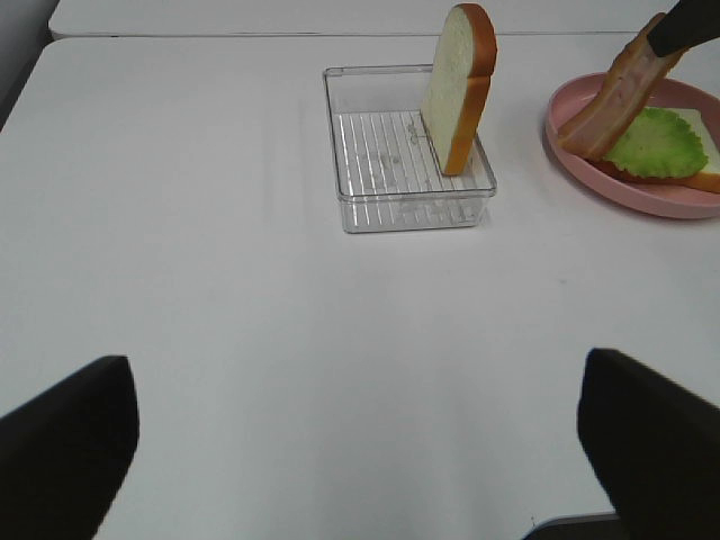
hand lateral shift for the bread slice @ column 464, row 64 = right: 94 mm
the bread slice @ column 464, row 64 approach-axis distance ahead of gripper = 386 mm
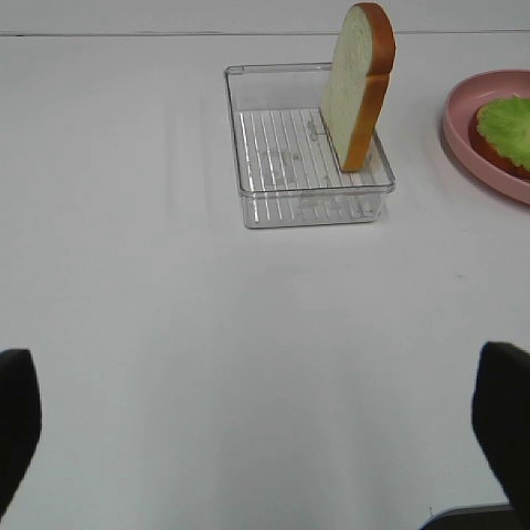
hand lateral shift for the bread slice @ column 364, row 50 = right: 97 mm
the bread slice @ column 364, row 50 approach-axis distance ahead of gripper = 382 mm
